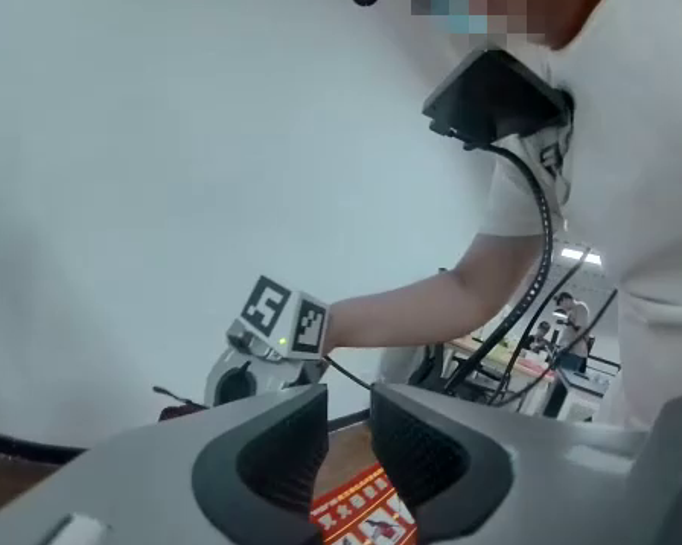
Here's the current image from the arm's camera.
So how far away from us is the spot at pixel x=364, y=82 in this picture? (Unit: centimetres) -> approximately 83.7 cm
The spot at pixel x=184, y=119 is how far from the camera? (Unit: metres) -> approximately 0.508 m
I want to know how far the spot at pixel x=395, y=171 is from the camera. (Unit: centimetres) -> approximately 105.4 cm
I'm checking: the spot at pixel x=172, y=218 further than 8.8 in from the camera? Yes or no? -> yes
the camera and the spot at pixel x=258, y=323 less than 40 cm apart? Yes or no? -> yes
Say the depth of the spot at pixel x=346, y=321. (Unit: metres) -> approximately 0.273 m
